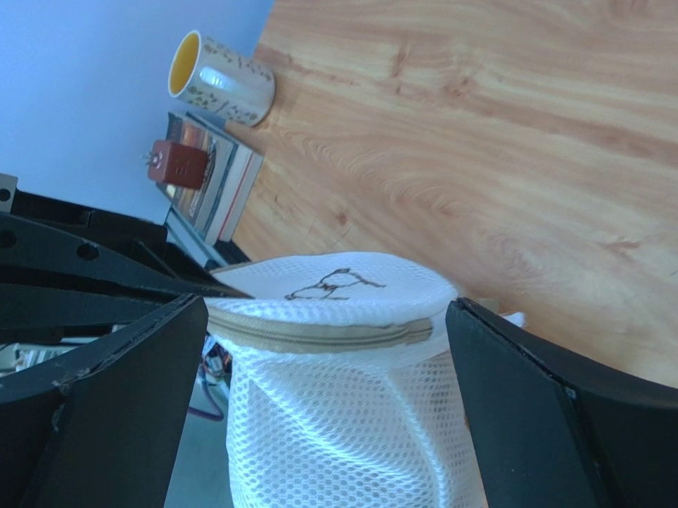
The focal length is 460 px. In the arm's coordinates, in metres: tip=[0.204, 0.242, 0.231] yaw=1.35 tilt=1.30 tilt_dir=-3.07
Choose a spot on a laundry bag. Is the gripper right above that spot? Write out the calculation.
Laundry bag: pixel (349, 438)
Spot straight below the gripper: (576, 345)
Error right in the picture ≈ -0.050 m
Error up in the picture ≈ -0.049 m
Picture right, in the arm's axes = (cos(yaw), sin(yaw)) = (cos(1.35), sin(1.35)) = (0.219, 0.976)
Picture up, in the arm's axes = (-sin(yaw), cos(yaw)) = (-0.976, 0.219)
Move = error right × picture right + error up × picture up = -0.050 × (0.219, 0.976) + (-0.049) × (-0.976, 0.219) = (0.037, -0.060) m
Goal = tip + move = (0.204, 0.242) + (0.037, -0.060) = (0.241, 0.182) m
Length of the move = √(0.037² + (-0.060)²) = 0.070 m
Lined up (within 0.02 m)? 0.070 ≥ 0.02, so no
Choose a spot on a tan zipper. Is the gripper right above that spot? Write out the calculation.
Tan zipper: pixel (255, 332)
Spot straight below the gripper: (576, 345)
Error right in the picture ≈ -0.056 m
Error up in the picture ≈ -0.003 m
Picture right, in the arm's axes = (cos(yaw), sin(yaw)) = (cos(1.35), sin(1.35)) = (0.219, 0.976)
Picture up, in the arm's axes = (-sin(yaw), cos(yaw)) = (-0.976, 0.219)
Move = error right × picture right + error up × picture up = -0.056 × (0.219, 0.976) + (-0.003) × (-0.976, 0.219) = (-0.009, -0.055) m
Goal = tip + move = (0.204, 0.242) + (-0.009, -0.055) = (0.195, 0.187) m
Length of the move = √((-0.009)² + (-0.055)²) = 0.056 m
Lined up (within 0.02 m)? 0.056 ≥ 0.02, so no
